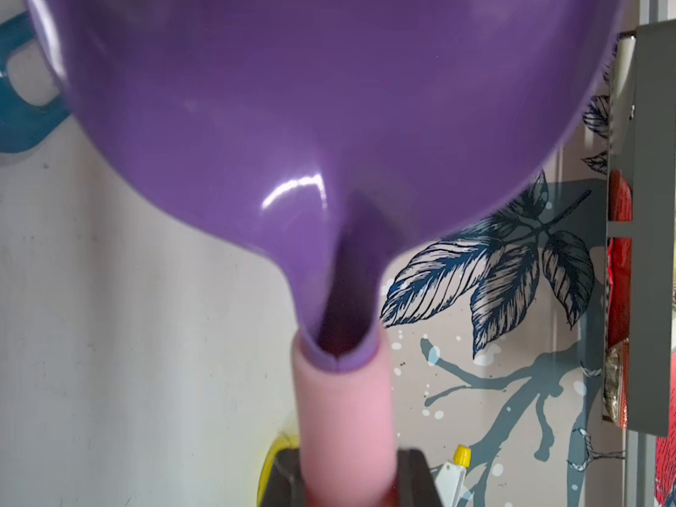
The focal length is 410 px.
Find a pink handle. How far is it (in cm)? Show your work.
Position in the image: (334, 466)
Opposite edges: (302, 474), (395, 468)
Size in pixels = √((395 - 302)² + (474 - 468)²) = 93 px
True size ≈ 1.7 cm
Depth = focal length × true size / size in pixels = 410 × 1.7 / 93 = 7.5 cm
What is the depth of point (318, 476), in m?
0.074
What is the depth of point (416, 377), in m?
0.658
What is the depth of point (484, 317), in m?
0.633
